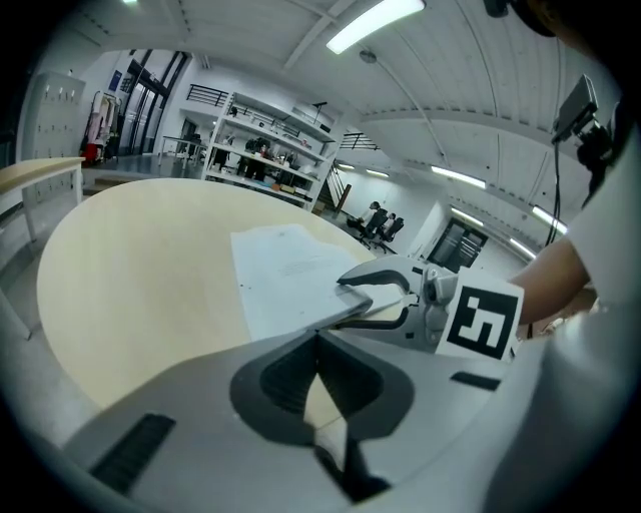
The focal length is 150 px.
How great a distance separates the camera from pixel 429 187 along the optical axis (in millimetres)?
4031

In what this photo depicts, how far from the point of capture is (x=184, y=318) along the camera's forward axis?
0.129 m

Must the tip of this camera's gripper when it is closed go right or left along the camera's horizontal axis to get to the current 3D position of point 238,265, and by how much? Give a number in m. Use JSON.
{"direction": "left", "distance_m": 0.150}

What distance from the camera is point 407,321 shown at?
14.1 cm

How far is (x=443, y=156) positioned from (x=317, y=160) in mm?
2815

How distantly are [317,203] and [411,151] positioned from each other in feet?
9.373

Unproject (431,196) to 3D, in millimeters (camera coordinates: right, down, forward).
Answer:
(3565, -1886, 4020)

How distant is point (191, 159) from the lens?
3830mm

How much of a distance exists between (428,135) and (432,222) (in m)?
3.227

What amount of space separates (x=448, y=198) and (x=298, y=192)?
16.919 feet

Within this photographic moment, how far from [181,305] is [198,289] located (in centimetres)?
3.4

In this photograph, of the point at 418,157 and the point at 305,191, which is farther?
the point at 418,157

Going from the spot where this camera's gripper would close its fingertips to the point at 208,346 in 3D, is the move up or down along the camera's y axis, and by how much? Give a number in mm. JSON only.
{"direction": "down", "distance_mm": 39}

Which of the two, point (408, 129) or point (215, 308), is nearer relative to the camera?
point (215, 308)

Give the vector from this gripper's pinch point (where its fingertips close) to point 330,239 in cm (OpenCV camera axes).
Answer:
(3.3, -11.5, 47.7)

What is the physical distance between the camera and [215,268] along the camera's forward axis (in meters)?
0.216

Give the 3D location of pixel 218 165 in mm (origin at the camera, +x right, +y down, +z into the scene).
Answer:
(-1534, -1372, 1853)

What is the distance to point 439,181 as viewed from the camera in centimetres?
362.5

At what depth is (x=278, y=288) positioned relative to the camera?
234 millimetres

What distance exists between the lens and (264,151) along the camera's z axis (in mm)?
2043

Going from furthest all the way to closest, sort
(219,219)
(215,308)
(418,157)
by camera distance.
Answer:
(418,157), (219,219), (215,308)

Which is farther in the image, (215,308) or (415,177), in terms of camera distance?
(415,177)

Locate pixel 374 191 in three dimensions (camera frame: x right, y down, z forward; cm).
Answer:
(212.9, -250.4, 547.5)

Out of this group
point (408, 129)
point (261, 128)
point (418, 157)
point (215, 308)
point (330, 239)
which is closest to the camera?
point (215, 308)

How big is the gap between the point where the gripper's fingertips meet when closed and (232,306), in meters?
0.138

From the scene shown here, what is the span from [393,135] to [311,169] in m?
2.329

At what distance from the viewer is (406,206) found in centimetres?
467.0
